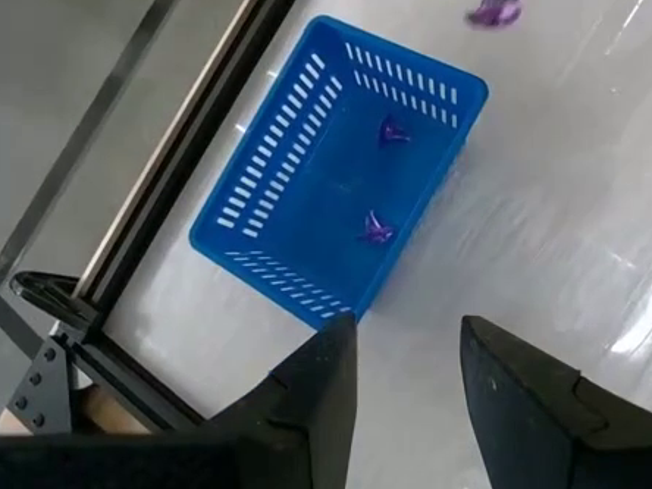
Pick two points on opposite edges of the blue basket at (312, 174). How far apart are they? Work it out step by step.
True span ≈ 15.1 cm
Opposite edges: (264, 294), (406, 48)
Span in the image = √((406 − 264)² + (294 − 48)²) = 284 px
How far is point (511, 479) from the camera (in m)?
0.078
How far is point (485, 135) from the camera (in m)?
0.292
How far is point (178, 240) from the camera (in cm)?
34.2
